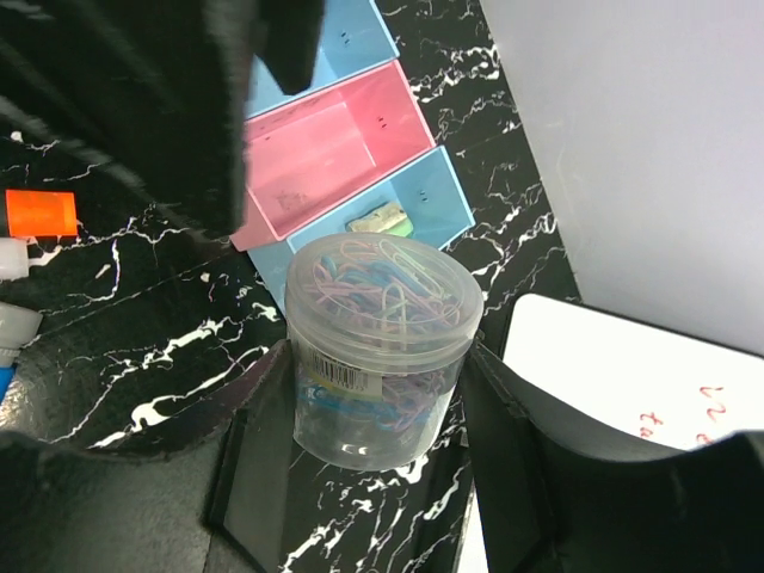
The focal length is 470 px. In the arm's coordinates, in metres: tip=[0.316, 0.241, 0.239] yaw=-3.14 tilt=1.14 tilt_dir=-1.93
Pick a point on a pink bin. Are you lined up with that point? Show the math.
Pink bin: pixel (316, 149)
Spot straight below the gripper: (381, 352)
Error right in the image ≈ 0.093 m, after correcting for the viewing angle (in raw pixels, the point is left of the landing spot)
Error up in the image ≈ 0.175 m
Image right, in the arm's axes = (cos(yaw), sin(yaw)) = (cos(-3.14), sin(-3.14)) = (-1.000, -0.002)
Image up, in the arm's axes = (-sin(yaw), cos(yaw)) = (0.002, -1.000)
Move = error right × image right + error up × image up = 0.093 × (-1.000, -0.002) + 0.175 × (0.002, -1.000) = (-0.093, -0.175) m
Target = tip + move = (0.316, 0.241) + (-0.093, -0.175) = (0.223, 0.066) m
Length of the move = √((-0.093)² + (-0.175)²) = 0.198 m
Lined up (within 0.02 m)? 0.198 ≥ 0.02, so no
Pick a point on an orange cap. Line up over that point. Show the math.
Orange cap: pixel (38, 214)
Spot straight below the gripper: (381, 352)
Error right in the image ≈ -0.092 m
Error up in the image ≈ 0.081 m
Image right, in the arm's axes = (cos(yaw), sin(yaw)) = (cos(-3.14), sin(-3.14)) = (-1.000, -0.002)
Image up, in the arm's axes = (-sin(yaw), cos(yaw)) = (0.002, -1.000)
Move = error right × image right + error up × image up = -0.092 × (-1.000, -0.002) + 0.081 × (0.002, -1.000) = (0.092, -0.081) m
Target = tip + move = (0.316, 0.241) + (0.092, -0.081) = (0.408, 0.160) m
Length of the move = √(0.092² + (-0.081)²) = 0.123 m
Already lined up (within 0.02 m)? 0.123 ≥ 0.02, so no
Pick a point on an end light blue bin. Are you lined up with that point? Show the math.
End light blue bin: pixel (425, 188)
Spot straight below the gripper: (381, 352)
Error right in the image ≈ 0.182 m
Error up in the image ≈ 0.150 m
Image right, in the arm's axes = (cos(yaw), sin(yaw)) = (cos(-3.14), sin(-3.14)) = (-1.000, -0.002)
Image up, in the arm's axes = (-sin(yaw), cos(yaw)) = (0.002, -1.000)
Move = error right × image right + error up × image up = 0.182 × (-1.000, -0.002) + 0.150 × (0.002, -1.000) = (-0.182, -0.150) m
Target = tip + move = (0.316, 0.241) + (-0.182, -0.150) = (0.134, 0.091) m
Length of the move = √((-0.182)² + (-0.150)²) = 0.236 m
Lined up (within 0.02 m)? 0.236 ≥ 0.02, so no
